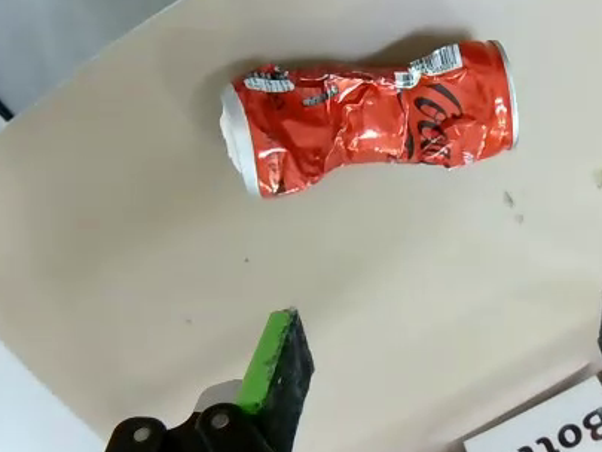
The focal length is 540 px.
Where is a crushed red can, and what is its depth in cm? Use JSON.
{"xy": [369, 118], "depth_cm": 22.1}
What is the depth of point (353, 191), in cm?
27.7
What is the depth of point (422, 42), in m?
0.252
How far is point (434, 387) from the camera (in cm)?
34.1
